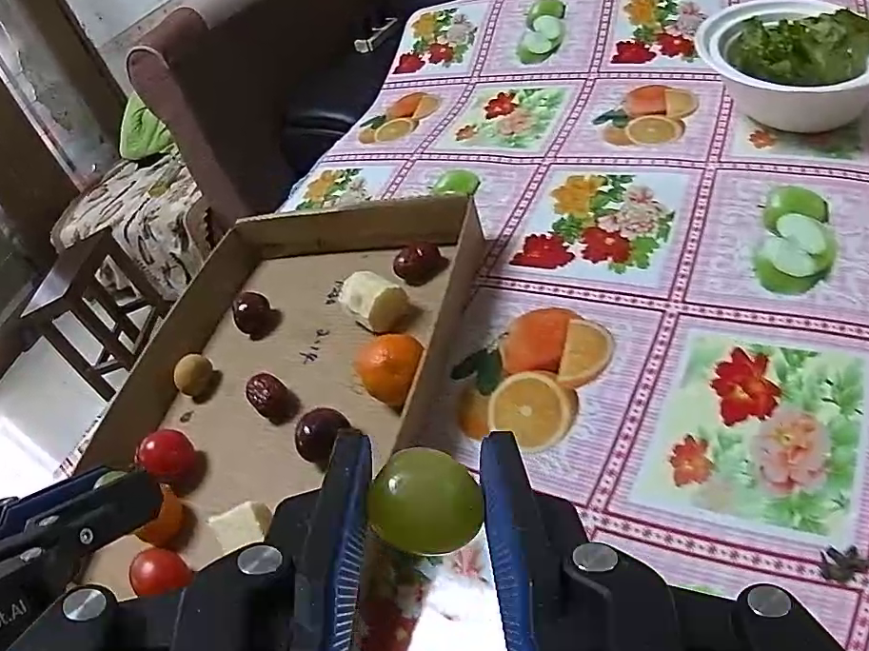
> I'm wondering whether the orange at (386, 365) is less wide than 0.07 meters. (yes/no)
Yes
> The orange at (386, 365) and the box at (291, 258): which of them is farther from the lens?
The box
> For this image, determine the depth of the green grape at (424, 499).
Approximately 0.110 meters
